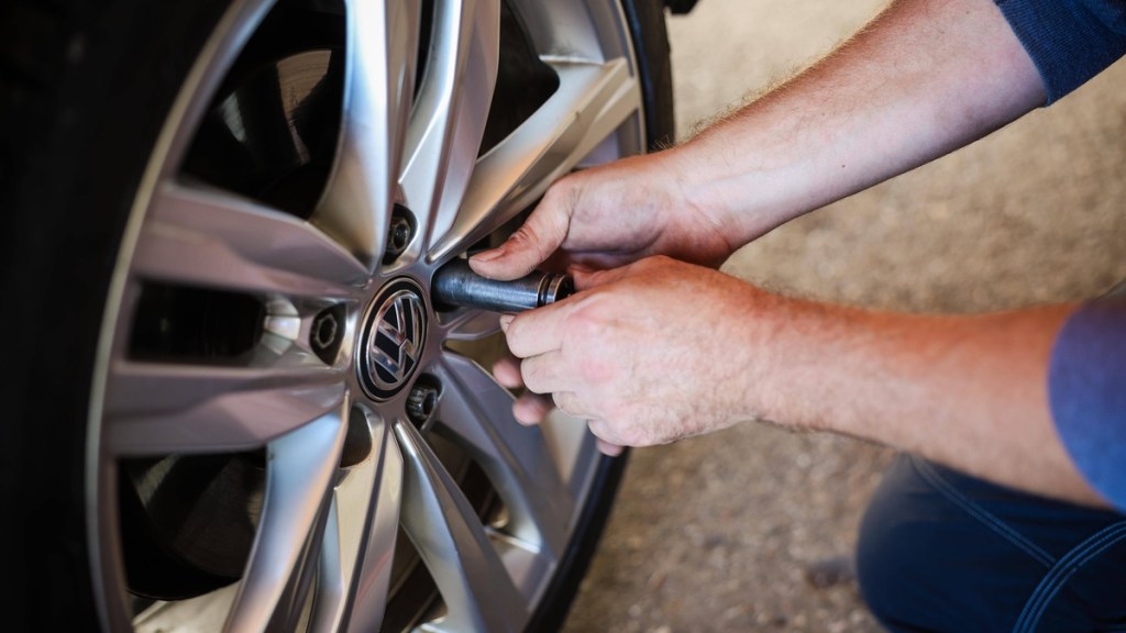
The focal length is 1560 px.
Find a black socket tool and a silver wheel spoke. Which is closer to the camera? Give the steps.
Black socket tool: pixel (495, 290), depth ≈ 83.1 cm
Silver wheel spoke: pixel (213, 404), depth ≈ 70.4 cm
Depths: 70.4 < 83.1
Closer: silver wheel spoke
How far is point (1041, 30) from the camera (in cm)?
87.5
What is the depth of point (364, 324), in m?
0.80
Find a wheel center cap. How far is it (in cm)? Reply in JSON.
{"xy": [392, 340], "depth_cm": 81.6}
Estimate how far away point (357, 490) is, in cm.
80.6
